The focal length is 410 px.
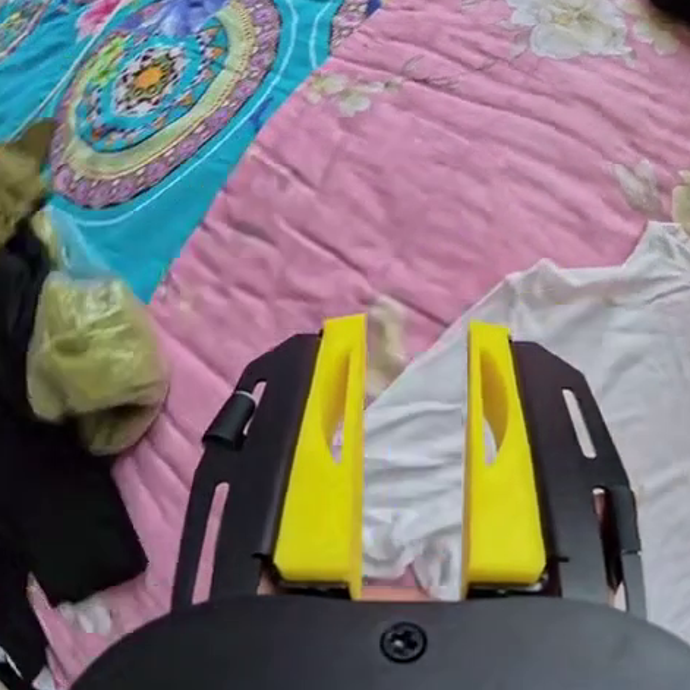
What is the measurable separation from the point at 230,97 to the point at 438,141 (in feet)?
0.702

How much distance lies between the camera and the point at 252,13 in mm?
367

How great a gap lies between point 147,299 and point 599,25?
1.586ft

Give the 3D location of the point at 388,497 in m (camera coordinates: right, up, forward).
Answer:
(0.027, -0.104, 0.271)

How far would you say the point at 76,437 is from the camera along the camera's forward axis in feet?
1.009

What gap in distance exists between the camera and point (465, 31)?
292 mm

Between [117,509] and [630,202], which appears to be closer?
[630,202]

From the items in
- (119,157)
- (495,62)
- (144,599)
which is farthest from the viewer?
(119,157)

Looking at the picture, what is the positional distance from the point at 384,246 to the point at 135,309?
0.189 m

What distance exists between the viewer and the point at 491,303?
0.266 m

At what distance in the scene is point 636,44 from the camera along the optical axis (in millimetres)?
244

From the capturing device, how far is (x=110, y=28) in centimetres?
43.0

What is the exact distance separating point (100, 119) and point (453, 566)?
0.560 metres

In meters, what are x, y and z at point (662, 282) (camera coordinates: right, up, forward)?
(0.230, 0.044, 0.239)

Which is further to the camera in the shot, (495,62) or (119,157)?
(119,157)

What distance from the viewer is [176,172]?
0.353 meters

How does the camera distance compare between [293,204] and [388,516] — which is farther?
[293,204]

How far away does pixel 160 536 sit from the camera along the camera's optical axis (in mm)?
322

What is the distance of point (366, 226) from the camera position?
0.297 metres

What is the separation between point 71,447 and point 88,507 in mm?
53

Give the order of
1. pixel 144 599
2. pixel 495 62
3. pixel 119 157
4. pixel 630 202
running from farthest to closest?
pixel 119 157
pixel 144 599
pixel 495 62
pixel 630 202

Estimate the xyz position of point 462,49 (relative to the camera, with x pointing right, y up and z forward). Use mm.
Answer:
(93, 257, 291)

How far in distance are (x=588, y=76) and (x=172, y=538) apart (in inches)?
20.52
